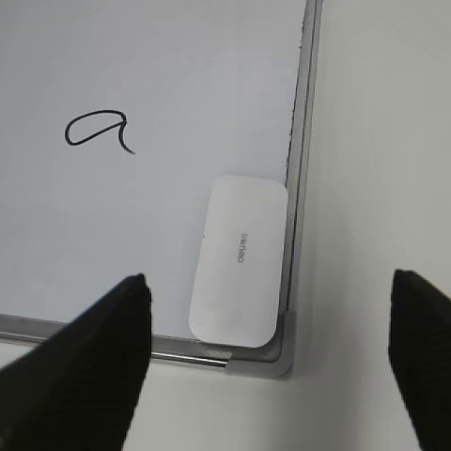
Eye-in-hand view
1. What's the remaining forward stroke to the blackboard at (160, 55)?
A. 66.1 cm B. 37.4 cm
B
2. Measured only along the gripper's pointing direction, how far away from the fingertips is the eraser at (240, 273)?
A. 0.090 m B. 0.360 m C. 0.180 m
C
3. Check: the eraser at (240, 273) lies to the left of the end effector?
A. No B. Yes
B
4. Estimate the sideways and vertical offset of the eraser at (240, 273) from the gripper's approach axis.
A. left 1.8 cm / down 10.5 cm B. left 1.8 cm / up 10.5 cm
A
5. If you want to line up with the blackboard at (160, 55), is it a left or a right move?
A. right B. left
B
